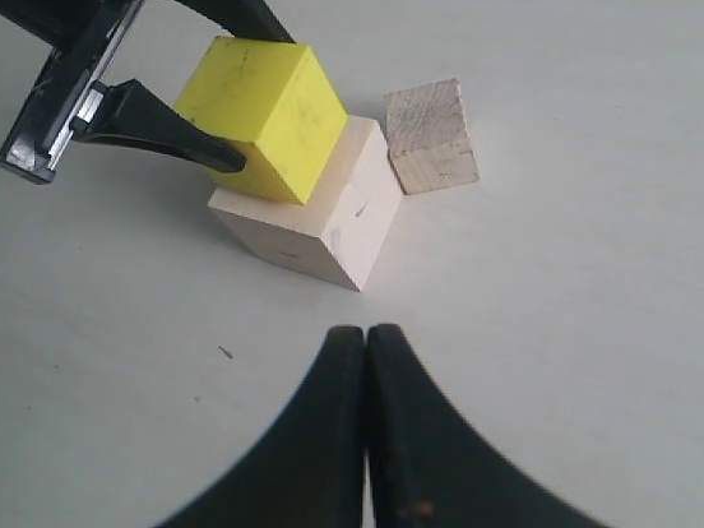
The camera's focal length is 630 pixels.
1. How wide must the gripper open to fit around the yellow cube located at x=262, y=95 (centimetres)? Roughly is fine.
About 8 cm
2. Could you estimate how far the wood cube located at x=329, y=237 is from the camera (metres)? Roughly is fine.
About 0.35 m
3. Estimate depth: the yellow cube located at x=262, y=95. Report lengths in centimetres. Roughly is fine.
About 30 cm
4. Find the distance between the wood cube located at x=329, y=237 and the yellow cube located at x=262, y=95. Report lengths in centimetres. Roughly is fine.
About 9 cm
